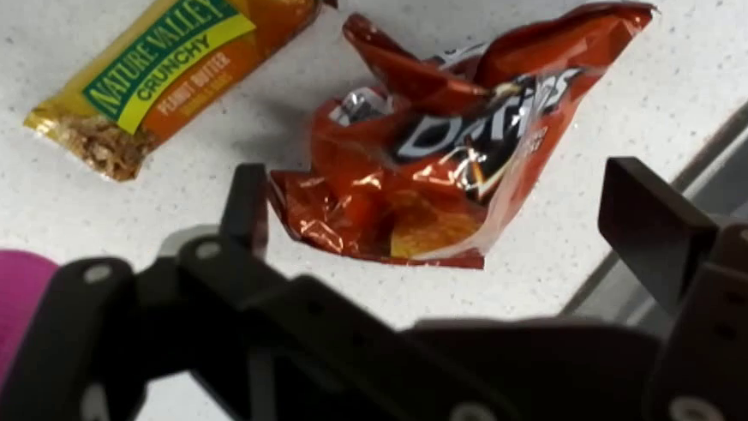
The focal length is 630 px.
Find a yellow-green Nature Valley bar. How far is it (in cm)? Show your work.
Location: (175, 51)
Opposite edges: (142, 15), (219, 97)
Size in pixels = √((219 - 142)² + (97 - 15)²) = 112 px
Physical size ≈ 4.1 cm
Distance = focal length × physical size / size in pixels = 630 × 4.1 / 112 = 23.1 cm
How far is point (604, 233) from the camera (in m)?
0.161
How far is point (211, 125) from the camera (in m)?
0.264
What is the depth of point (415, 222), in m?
0.225
